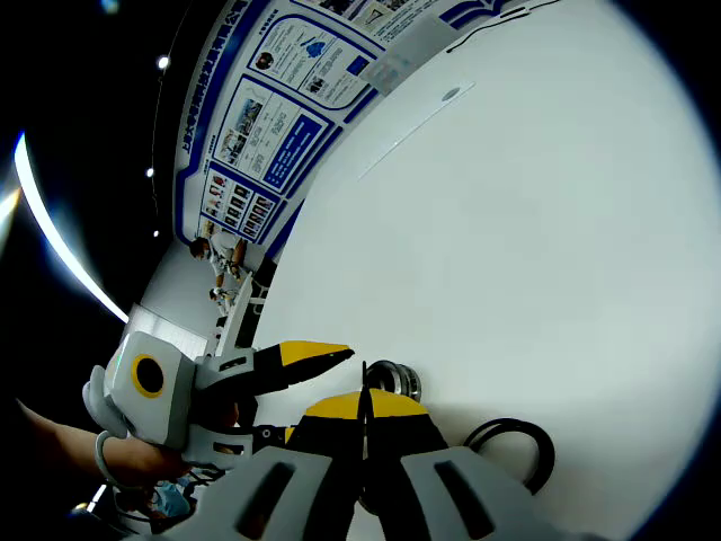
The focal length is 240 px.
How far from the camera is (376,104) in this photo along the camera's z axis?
5.456ft

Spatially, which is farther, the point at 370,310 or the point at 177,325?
the point at 177,325

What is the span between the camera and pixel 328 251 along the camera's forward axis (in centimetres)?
39.3

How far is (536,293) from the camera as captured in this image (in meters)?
0.10

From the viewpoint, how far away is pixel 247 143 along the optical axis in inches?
78.92

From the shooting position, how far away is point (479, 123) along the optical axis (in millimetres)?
201

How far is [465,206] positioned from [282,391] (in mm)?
327

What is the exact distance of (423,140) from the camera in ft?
0.96

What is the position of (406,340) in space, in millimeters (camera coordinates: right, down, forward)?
(30, 45, 167)

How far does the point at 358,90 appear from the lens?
1.56m

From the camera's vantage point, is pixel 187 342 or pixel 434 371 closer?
pixel 434 371

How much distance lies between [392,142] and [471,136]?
0.22 metres

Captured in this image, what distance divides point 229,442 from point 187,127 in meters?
3.11

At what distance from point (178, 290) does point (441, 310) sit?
4737 mm

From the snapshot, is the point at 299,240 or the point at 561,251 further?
the point at 299,240

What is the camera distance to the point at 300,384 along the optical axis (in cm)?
26.9

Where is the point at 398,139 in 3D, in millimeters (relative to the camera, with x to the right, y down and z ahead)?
(60, -250, 375)

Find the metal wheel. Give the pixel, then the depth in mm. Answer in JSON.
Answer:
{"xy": [391, 378], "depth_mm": 132}
